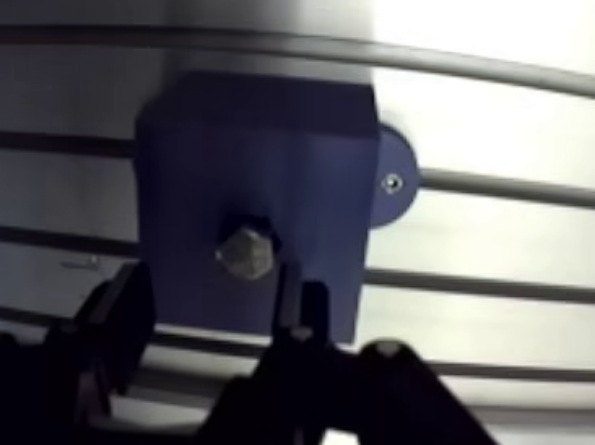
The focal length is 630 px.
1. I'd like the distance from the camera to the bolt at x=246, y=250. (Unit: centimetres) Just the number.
18.9
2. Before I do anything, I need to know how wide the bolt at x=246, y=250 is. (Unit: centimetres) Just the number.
1.7
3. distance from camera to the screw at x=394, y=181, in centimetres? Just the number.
24.9
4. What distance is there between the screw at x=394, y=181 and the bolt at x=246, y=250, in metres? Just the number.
0.083
